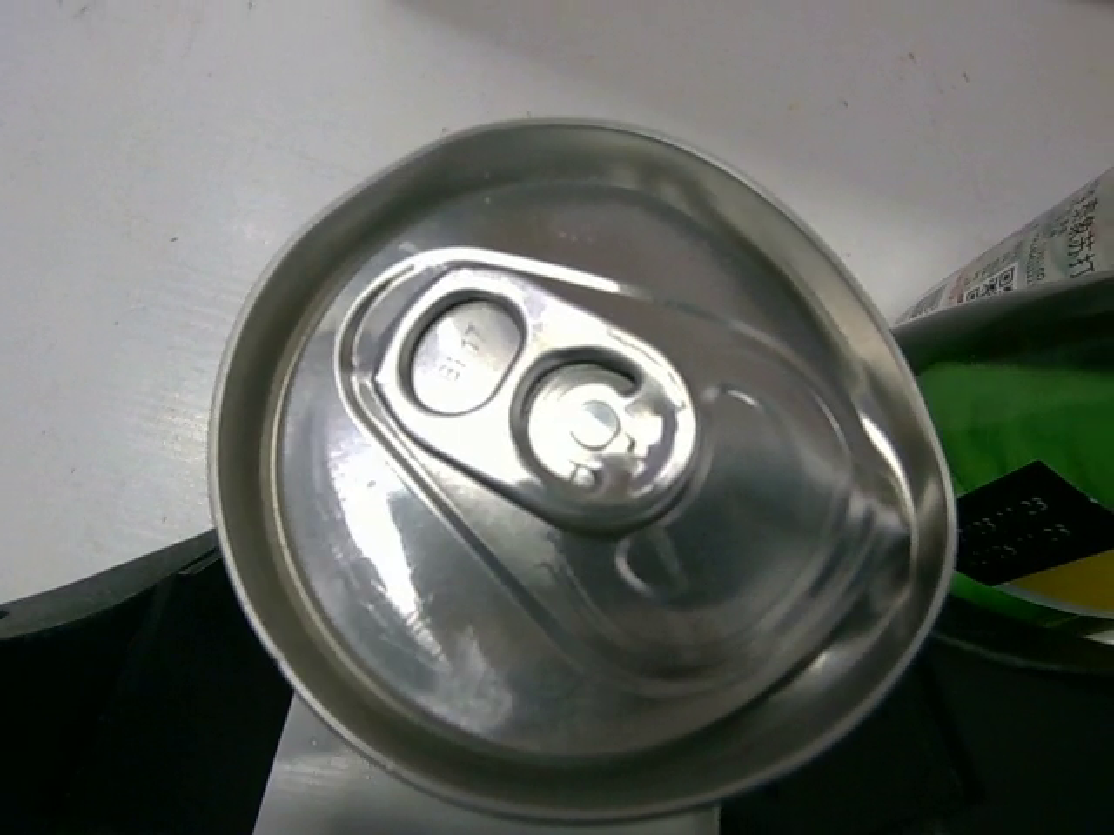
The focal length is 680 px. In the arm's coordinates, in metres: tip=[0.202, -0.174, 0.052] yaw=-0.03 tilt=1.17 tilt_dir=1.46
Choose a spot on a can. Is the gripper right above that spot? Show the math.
Can: pixel (582, 500)
Spot straight below the gripper: (527, 502)
Gap right in the picture ~ -0.005 m, after correcting for the viewing angle (in raw pixels, the point is right of the landing spot)
Gap up in the picture ~ -0.012 m
Picture right, in the arm's axes = (cos(yaw), sin(yaw)) = (cos(-0.03), sin(-0.03)) = (1.000, -0.030)
Picture up, in the arm's axes = (-sin(yaw), cos(yaw)) = (0.030, 1.000)
Move = gap right * picture right + gap up * picture up = -0.005 * (1.000, -0.030) + (-0.012) * (0.030, 1.000) = (-0.005, -0.012) m
New position = tip + move = (0.202, -0.174) + (-0.005, -0.012) = (0.197, -0.186) m
Length of the move = sqrt((-0.005)**2 + (-0.012)**2) = 0.013 m
Lined up (within 0.02 m)? 0.013 < 0.02, so yes
